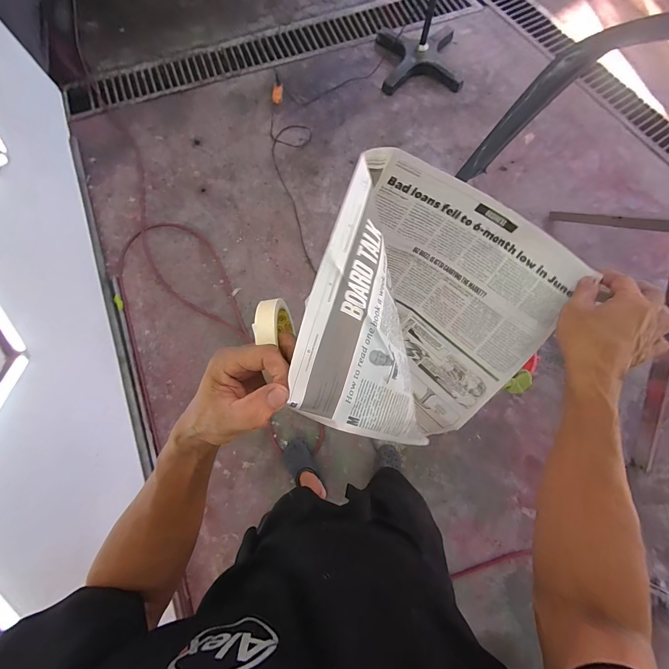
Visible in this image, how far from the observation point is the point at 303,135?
1.810m

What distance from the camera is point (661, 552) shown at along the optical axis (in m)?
1.305

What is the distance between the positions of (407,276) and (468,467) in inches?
47.73

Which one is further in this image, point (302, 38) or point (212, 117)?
point (302, 38)

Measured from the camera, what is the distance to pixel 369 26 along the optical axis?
2.119 meters

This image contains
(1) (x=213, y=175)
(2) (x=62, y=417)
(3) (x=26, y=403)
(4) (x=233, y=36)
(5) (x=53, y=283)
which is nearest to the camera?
(3) (x=26, y=403)

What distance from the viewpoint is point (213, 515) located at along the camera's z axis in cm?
133.1

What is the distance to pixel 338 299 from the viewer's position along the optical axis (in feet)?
0.957

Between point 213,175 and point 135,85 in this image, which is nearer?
point 213,175

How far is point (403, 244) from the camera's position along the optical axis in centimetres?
43.7

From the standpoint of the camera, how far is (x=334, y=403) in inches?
11.44

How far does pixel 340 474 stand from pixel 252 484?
1.274 ft

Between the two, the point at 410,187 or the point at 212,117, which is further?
the point at 212,117

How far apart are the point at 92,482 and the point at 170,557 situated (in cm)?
109.2

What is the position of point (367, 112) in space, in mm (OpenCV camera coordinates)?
(198, -1351, 1900)

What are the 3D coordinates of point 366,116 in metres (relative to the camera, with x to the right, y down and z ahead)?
(0.192, -1.321, 1.895)

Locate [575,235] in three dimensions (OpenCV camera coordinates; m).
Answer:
(1.307, -0.536, 1.695)

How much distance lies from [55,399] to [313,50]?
8.106 ft

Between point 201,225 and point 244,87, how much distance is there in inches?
39.94

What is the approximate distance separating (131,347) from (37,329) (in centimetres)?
42.1

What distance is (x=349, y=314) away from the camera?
0.977ft

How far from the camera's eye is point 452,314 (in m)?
0.454

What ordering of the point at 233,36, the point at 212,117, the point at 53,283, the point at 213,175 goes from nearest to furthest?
the point at 53,283 → the point at 213,175 → the point at 212,117 → the point at 233,36
